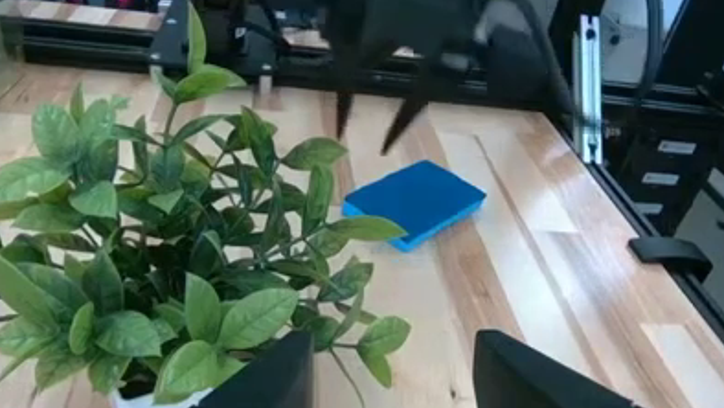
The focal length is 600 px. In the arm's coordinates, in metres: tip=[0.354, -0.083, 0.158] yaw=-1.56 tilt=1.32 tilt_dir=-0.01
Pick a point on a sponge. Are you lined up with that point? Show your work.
Sponge: at (416, 199)
Where the gripper would land, going straight down: below the picture
Gap right in the picture: about 0.056 m
Gap up in the picture: about 0.318 m
Picture right, in the arm's axes = (cos(yaw), sin(yaw)) = (cos(-1.56), sin(-1.56)) = (0.011, -1.000)
Picture up, in the arm's axes = (-sin(yaw), cos(yaw)) = (1.000, 0.011)
Move = gap right * picture right + gap up * picture up = 0.056 * (0.011, -1.000) + 0.318 * (1.000, 0.011) = (0.319, -0.053) m
Goal = tip + move = (0.354, -0.083) + (0.319, -0.053) = (0.673, -0.136) m
Length of the move = sqrt(0.319^2 + (-0.053)^2) = 0.323 m
Lined up (within 0.02 m)? 0.323 >= 0.02, so no
